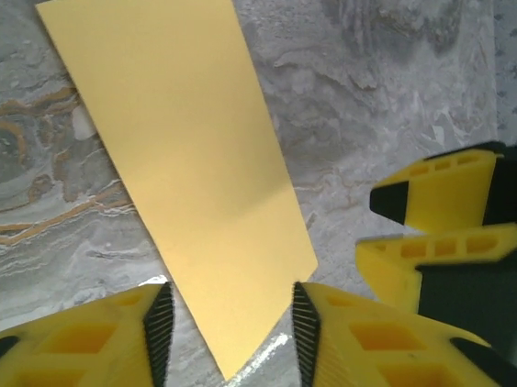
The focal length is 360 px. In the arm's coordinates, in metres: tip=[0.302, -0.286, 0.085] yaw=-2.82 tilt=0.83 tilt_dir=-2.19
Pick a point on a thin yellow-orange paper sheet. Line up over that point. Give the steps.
Thin yellow-orange paper sheet: at (152, 49)
Where the gripper would land: (115, 253)
Offset right in the image ≈ 0.016 m
Offset up in the image ≈ 0.086 m
Image right, in the arm's axes = (cos(yaw), sin(yaw)) = (cos(-2.82), sin(-2.82)) = (-0.949, -0.316)
Image up, in the arm's axes = (-sin(yaw), cos(yaw)) = (0.316, -0.949)
Move = offset right × image right + offset up × image up = 0.016 × (-0.949, -0.316) + 0.086 × (0.316, -0.949) = (0.012, -0.087) m
New position = tip + move = (0.302, -0.286) + (0.012, -0.087) = (0.314, -0.373) m
Length of the move = √(0.012² + (-0.087)²) = 0.088 m
Lined up before the move (within 0.02 m)? 0.088 ≥ 0.02, so no
